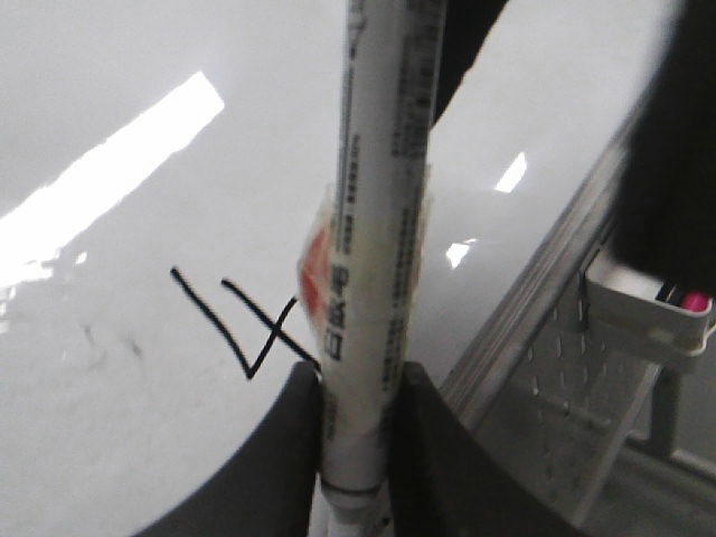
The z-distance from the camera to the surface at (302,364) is 4 inches.
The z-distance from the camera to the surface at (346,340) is 4 inches.
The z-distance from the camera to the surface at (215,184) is 9 inches.
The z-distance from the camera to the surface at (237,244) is 8 inches.
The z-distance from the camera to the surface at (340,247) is 4 inches.
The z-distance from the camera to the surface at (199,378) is 8 inches.
